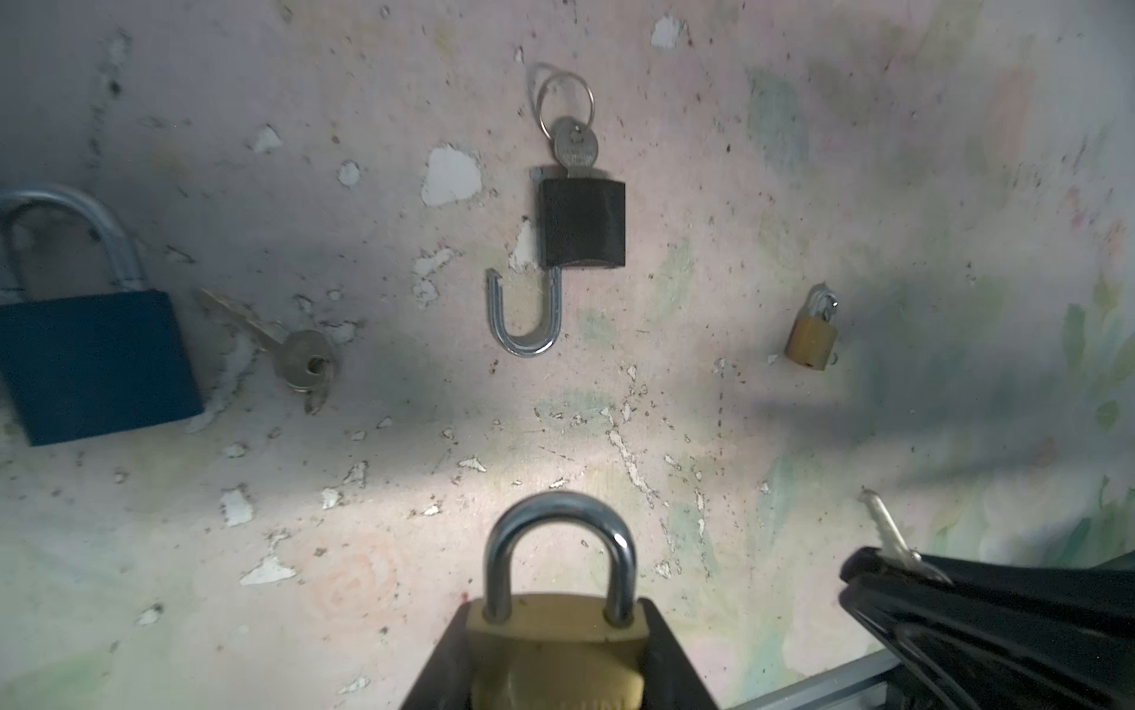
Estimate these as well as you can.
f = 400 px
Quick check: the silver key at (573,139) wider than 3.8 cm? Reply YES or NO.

NO.

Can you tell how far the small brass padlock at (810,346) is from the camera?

19.0 cm.

